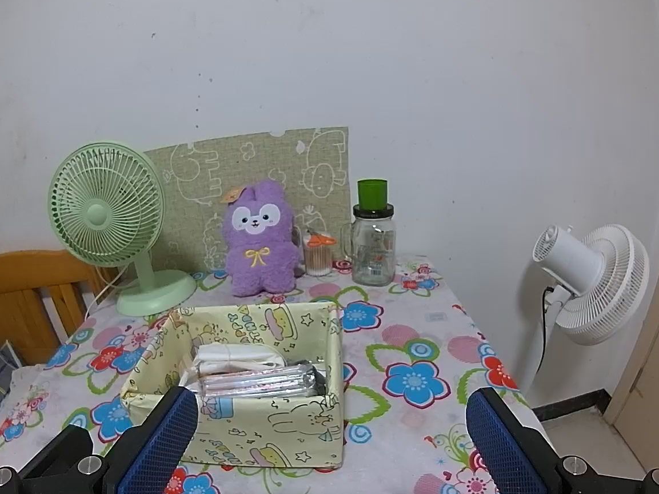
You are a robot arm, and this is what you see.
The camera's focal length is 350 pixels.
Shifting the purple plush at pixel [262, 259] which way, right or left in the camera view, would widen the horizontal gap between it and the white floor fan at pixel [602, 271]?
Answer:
left
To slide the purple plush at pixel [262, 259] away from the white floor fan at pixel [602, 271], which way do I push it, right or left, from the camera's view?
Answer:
left
